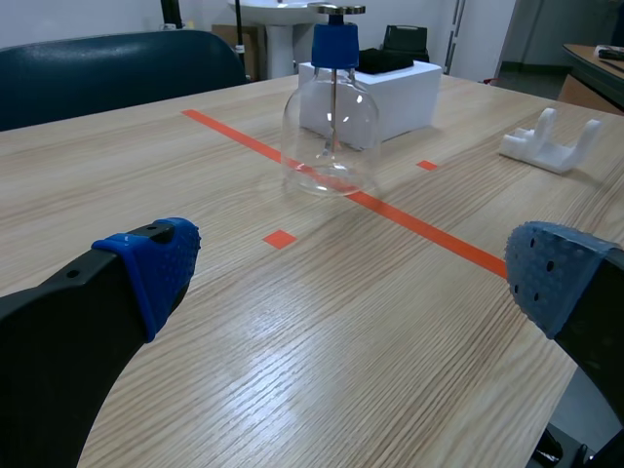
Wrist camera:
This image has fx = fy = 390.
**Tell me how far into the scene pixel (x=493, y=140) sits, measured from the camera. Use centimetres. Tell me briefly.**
50.4 centimeters or so.

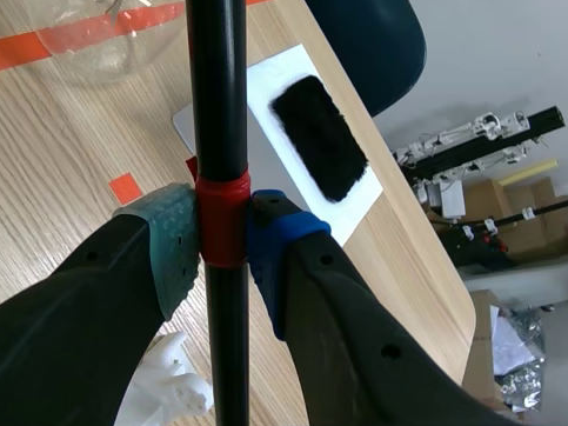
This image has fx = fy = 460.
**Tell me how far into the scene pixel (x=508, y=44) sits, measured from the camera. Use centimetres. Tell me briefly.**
148.0 centimeters or so.

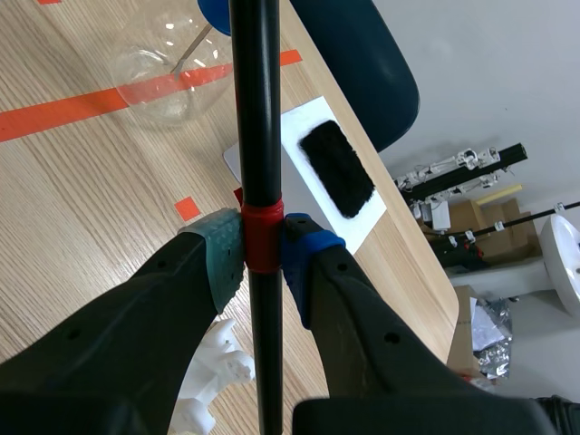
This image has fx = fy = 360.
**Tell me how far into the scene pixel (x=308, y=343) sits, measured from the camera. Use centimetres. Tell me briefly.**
38.1 centimeters or so.

